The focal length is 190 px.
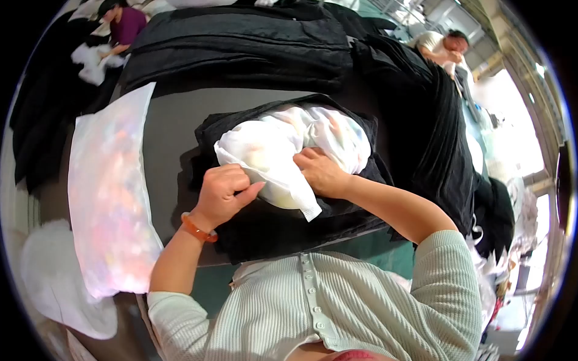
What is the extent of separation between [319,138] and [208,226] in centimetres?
27.5

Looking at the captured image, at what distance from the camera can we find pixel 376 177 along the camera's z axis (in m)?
0.470

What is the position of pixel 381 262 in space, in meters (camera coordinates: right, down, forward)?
(0.884, 0.772, 1.506)

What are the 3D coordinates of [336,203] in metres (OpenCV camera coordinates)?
(0.122, 0.059, 0.475)

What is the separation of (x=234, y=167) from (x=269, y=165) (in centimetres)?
5.2

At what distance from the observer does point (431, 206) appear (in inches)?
9.68

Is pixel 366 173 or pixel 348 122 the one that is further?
pixel 366 173

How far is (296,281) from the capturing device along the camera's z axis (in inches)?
11.19

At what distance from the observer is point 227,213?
0.797 feet

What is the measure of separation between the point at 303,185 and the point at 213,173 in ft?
0.426

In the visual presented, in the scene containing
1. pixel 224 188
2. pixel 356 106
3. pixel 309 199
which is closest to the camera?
pixel 224 188

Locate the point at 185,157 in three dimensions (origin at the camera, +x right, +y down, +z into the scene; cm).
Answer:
(-29.0, -6.8, 46.6)

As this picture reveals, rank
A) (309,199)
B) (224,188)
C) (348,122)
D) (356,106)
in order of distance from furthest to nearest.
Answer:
(356,106) → (348,122) → (309,199) → (224,188)

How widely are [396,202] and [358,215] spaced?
23.6cm

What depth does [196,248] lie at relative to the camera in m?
0.259

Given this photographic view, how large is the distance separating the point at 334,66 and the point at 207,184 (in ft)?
2.186

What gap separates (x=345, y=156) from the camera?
15.22 inches

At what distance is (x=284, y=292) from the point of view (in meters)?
0.256

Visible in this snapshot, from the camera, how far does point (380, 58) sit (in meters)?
0.547

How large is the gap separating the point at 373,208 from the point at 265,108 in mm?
287

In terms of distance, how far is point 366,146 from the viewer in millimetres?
419

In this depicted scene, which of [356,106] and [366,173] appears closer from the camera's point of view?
[366,173]
